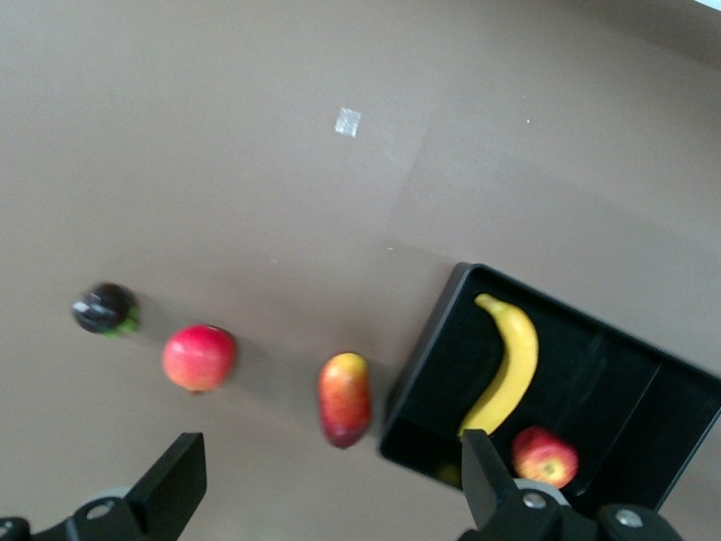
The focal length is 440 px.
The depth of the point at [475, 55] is 50.6 centimeters.
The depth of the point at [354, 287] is 55.4 centimeters.
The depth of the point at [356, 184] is 53.3 centimeters.
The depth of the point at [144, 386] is 58.1 centimeters.
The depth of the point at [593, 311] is 55.7 centimeters.
